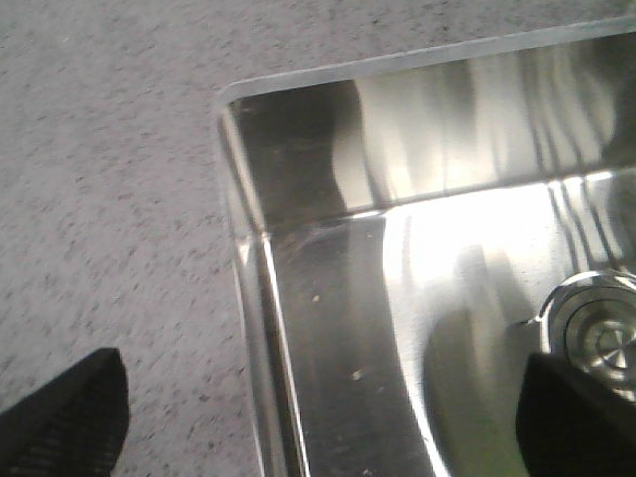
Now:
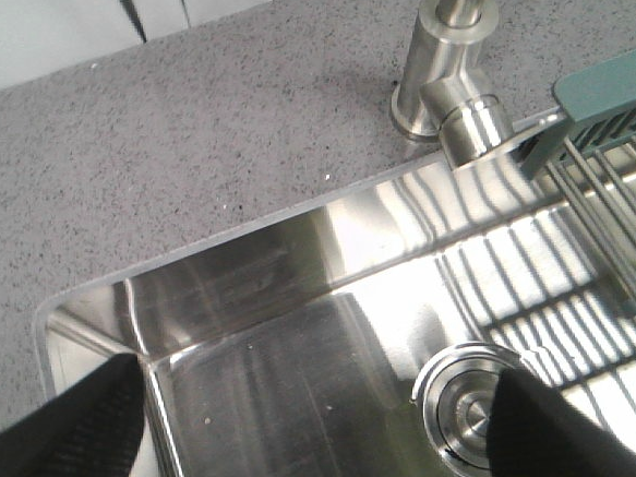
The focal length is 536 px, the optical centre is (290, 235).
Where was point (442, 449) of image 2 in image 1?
hidden
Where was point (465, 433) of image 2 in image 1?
[593, 362]
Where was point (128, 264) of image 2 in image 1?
[318, 64]
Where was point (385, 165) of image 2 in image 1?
[612, 12]
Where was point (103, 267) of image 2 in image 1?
[291, 63]
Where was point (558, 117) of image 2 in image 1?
out of view
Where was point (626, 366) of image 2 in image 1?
out of view
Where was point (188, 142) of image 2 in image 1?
out of view
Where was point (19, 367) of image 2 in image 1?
[195, 141]
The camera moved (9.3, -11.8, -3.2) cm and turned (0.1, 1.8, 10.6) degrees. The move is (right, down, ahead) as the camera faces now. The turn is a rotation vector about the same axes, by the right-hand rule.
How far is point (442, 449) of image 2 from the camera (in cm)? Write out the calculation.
In image 1: hidden, so can't triangulate
Depth by eye ≈ 48.5 cm
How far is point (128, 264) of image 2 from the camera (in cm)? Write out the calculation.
In image 1: (318, 64)
Lens distortion: small
With the camera's turn undone = (318, 64) rotated by (-0.1, -1.8, -10.6) degrees = (269, 64)
Shift in y = 64 − 264 = -200 px
Pixels from centre = 64 − 235 = -171 px
Depth = (focal length × move down − pixels from centre × move ahead) / shift = (536 × (-11.8) − (-171) × (-3.2)) / (-200) = (-6324.8 − 547.2) / (-200) = -6872 / (-200) = 34.4 cm
